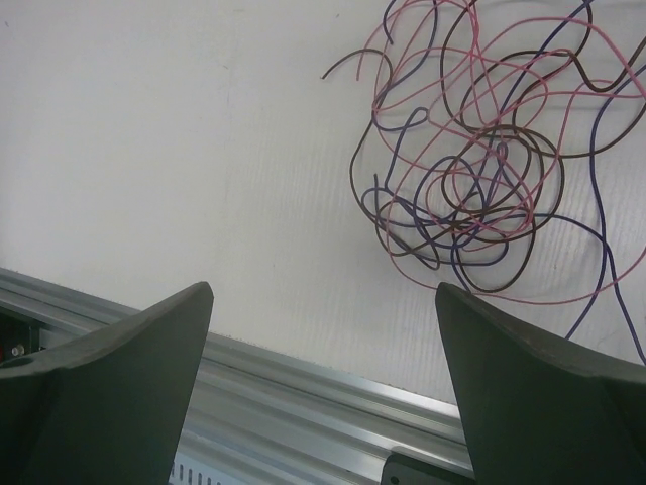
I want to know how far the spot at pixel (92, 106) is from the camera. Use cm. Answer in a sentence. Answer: The camera is separated from the spot at pixel (92, 106) by 38.0 centimeters.
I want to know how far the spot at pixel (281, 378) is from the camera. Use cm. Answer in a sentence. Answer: The camera is separated from the spot at pixel (281, 378) by 32.8 centimeters.
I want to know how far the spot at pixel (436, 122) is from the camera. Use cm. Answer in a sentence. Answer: The camera is separated from the spot at pixel (436, 122) by 26.2 centimeters.
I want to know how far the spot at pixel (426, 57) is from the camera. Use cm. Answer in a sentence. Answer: The camera is separated from the spot at pixel (426, 57) by 26.1 centimeters.
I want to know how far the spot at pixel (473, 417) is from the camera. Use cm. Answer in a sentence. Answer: The camera is separated from the spot at pixel (473, 417) by 11.1 centimeters.
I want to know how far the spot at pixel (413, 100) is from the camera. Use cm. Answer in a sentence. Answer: The camera is separated from the spot at pixel (413, 100) by 26.6 centimeters.
